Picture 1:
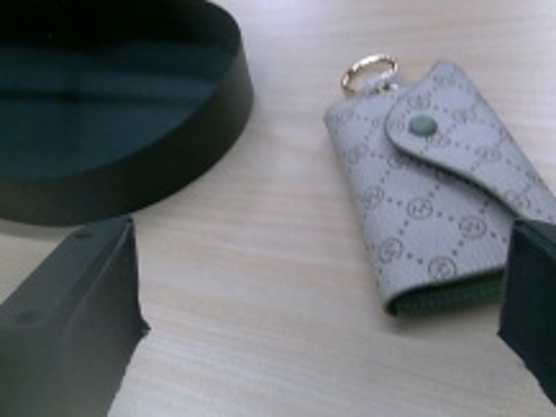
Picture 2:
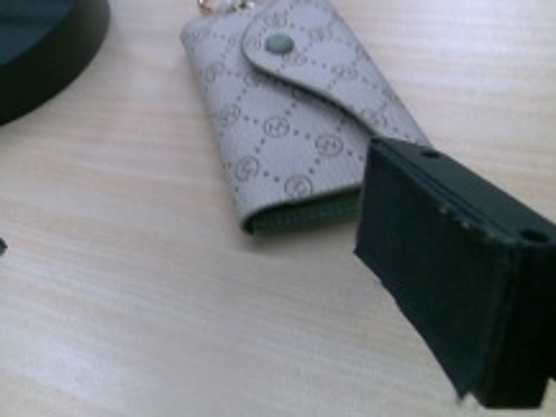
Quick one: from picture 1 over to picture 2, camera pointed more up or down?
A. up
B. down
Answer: B
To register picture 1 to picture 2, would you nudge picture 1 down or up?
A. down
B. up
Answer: B
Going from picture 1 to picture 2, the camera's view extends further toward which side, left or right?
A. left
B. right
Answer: B
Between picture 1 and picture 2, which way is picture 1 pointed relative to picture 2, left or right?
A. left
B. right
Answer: A
